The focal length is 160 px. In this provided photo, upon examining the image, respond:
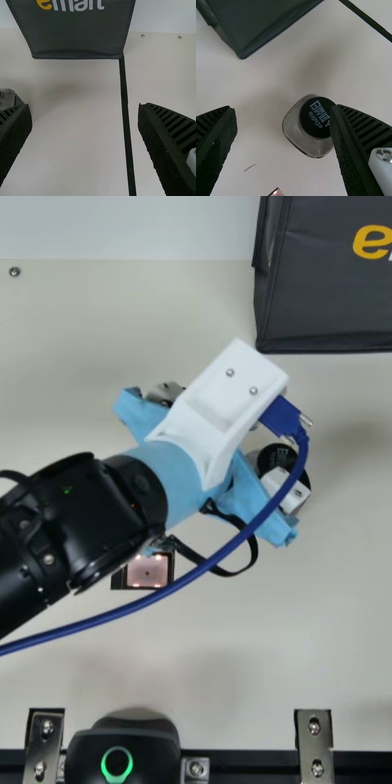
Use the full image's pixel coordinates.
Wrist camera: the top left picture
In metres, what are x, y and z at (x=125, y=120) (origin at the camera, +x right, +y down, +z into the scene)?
(0.076, 0.064, 0.453)

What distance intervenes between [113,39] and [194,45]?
33.6cm

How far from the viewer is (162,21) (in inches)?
22.12

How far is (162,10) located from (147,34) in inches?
3.76

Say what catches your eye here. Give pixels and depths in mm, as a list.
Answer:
- bottle (8, 99): 324 mm

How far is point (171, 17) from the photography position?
550 mm

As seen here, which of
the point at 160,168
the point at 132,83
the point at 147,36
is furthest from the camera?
the point at 147,36

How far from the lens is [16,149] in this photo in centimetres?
9.3

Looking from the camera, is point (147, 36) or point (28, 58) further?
point (147, 36)

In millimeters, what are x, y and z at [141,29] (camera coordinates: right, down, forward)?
(162, -255, 597)

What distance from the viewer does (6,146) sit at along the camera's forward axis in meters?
0.081

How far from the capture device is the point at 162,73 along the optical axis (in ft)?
1.734

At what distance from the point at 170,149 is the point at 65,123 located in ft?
1.276

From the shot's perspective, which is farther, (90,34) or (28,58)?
(28,58)

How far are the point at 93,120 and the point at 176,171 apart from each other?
15.23 inches

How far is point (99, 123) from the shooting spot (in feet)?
1.460

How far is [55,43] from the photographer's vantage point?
18.34 inches

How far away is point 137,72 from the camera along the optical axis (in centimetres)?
52.4
